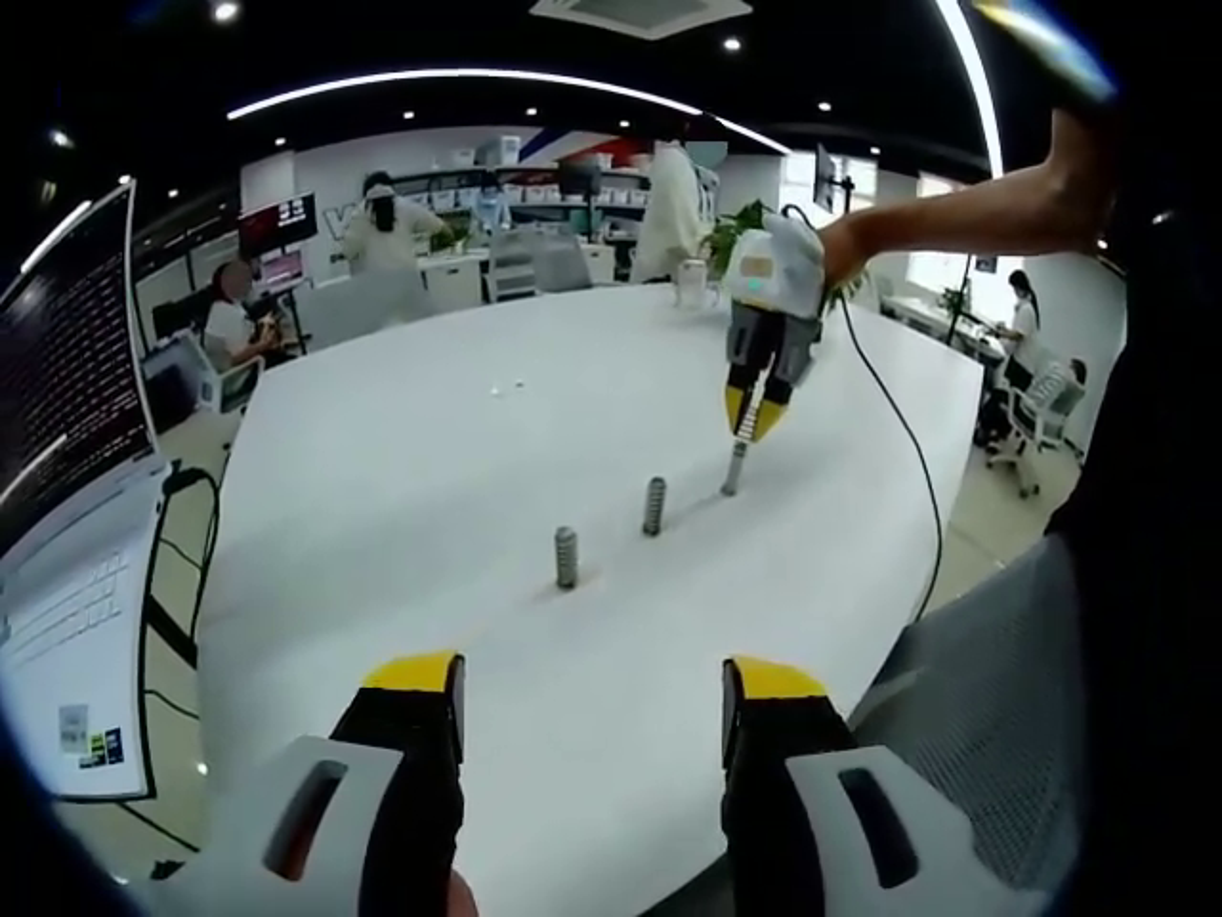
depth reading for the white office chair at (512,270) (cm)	271
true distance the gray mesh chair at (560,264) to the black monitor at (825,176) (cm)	179
